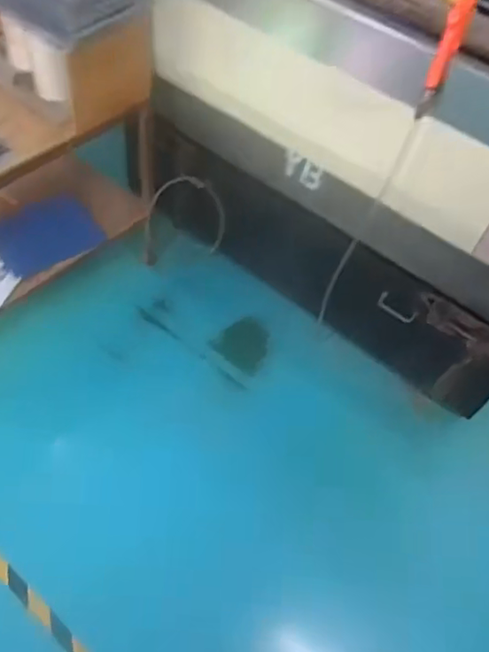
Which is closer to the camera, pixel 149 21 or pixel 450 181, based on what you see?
pixel 450 181

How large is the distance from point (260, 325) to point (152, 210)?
49.9 centimetres

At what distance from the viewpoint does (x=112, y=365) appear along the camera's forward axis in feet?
6.111

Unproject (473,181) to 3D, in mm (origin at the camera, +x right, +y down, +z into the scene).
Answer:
(418, -254, 1128)

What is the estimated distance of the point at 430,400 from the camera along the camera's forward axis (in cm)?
165.9

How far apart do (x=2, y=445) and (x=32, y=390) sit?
21.6 cm

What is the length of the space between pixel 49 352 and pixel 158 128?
76.2 centimetres

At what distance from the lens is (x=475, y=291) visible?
139.8 cm

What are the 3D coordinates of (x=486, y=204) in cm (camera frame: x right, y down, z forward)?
(44.7, -21.4, 113.1)

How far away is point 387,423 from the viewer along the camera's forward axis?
1785 mm

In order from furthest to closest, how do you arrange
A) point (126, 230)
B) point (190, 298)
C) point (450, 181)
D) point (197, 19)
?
point (190, 298) → point (126, 230) → point (197, 19) → point (450, 181)

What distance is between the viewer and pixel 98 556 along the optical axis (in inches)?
78.68

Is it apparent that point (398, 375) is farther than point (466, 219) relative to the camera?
Yes

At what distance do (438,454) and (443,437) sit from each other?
0.216 feet

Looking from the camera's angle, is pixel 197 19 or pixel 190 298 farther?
pixel 190 298

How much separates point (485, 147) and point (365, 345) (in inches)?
28.62

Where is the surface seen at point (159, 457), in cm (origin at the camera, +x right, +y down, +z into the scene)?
(-32.9, 51.3, 204.3)

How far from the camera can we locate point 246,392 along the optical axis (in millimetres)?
1906

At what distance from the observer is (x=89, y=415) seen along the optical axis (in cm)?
194.7

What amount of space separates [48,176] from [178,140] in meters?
0.407

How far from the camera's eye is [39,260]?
1.783m

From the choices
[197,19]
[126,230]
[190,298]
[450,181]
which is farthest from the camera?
[190,298]

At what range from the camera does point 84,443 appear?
1.974m
